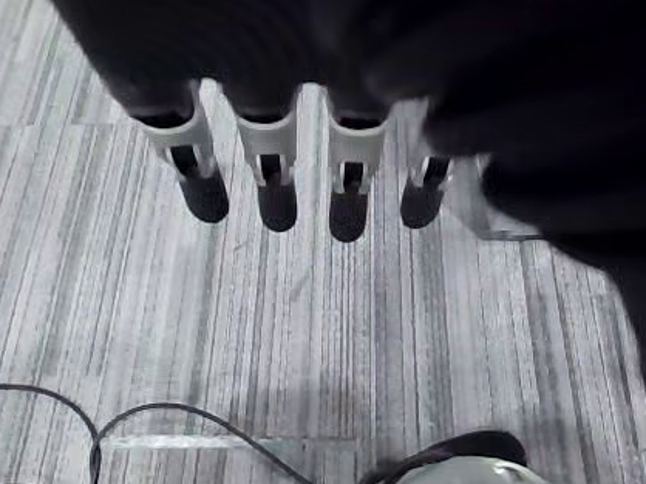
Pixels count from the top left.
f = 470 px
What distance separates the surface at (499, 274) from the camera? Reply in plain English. It's about 582mm away.
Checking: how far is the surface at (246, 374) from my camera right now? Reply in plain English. The surface at (246, 374) sits about 546mm away.
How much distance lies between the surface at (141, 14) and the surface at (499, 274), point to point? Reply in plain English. 575mm or so.
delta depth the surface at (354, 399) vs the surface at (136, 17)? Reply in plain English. Around 457mm, I think.
